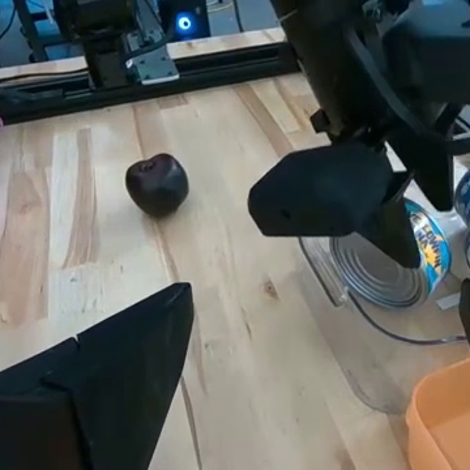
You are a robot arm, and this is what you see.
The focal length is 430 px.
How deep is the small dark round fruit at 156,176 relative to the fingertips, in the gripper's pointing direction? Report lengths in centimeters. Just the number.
27.9
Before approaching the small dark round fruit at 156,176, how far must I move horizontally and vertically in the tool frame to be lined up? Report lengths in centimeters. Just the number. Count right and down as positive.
[-13.8, 3.2]
